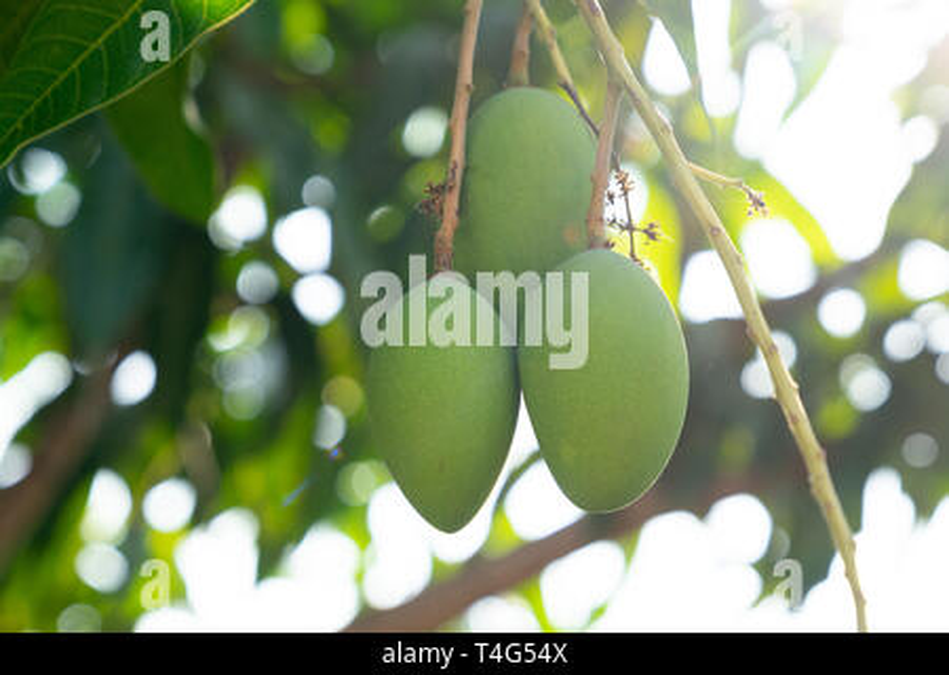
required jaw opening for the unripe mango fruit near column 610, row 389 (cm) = 6.4
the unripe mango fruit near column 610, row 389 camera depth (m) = 0.684
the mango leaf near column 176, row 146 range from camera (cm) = 96.9
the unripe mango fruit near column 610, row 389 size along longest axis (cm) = 9.8
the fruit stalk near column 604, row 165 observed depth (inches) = 28.2
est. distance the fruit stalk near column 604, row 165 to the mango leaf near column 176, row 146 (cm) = 33.4
